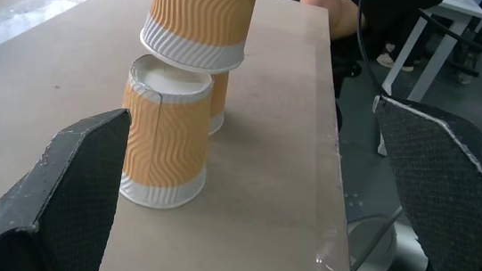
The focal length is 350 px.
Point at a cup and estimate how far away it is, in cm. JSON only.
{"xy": [166, 97], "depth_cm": 19.7}
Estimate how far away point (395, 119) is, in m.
0.09
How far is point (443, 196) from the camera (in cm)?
7.1
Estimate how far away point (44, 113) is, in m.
0.28
